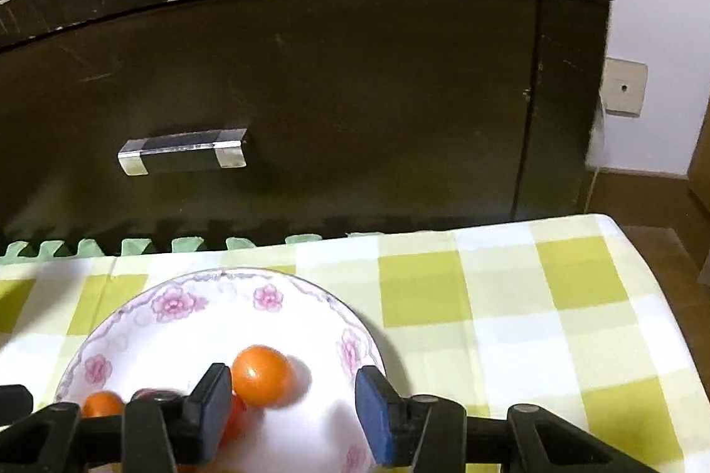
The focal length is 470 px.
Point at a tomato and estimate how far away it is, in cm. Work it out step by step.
Position in the image: (261, 373)
Edges: (263, 346), (263, 406)
Span in the image = 406 − 346 = 60 px
Actual span ≈ 3.0 cm
Depth = focal length × actual span / span in the image = 470 × 3.0 / 60 = 23.5 cm
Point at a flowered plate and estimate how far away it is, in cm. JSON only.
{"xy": [306, 452], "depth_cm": 22.1}
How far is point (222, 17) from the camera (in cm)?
23.8
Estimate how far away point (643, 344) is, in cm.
22.0
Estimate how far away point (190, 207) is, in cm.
33.8
